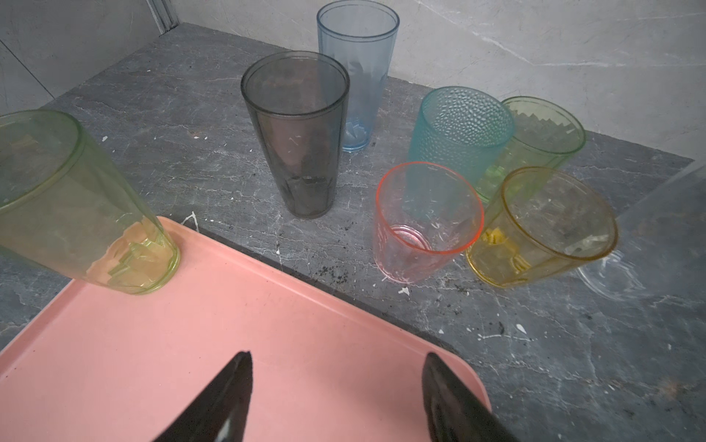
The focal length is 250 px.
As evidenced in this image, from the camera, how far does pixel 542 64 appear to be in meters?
0.370

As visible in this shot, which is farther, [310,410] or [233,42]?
[233,42]

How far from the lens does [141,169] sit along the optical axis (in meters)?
0.327

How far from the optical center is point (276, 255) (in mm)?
268

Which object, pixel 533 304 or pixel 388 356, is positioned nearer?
pixel 388 356

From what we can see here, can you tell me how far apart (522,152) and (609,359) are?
7.53 inches

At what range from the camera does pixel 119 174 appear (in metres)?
0.182

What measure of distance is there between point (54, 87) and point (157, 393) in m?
0.583

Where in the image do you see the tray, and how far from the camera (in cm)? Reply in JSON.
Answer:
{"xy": [153, 344], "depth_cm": 21.8}

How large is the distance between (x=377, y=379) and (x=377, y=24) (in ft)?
1.097

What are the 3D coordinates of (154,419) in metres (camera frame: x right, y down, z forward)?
(-0.142, 0.145, 0.192)

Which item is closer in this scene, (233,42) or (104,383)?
(104,383)

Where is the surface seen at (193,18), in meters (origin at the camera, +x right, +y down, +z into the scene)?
(-0.326, -0.433, 0.562)

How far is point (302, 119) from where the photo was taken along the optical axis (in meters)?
0.171

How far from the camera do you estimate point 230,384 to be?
0.075 meters

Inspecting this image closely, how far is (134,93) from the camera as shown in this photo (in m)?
0.412

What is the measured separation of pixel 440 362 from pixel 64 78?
2.401 feet

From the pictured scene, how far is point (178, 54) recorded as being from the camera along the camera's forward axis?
0.478 m
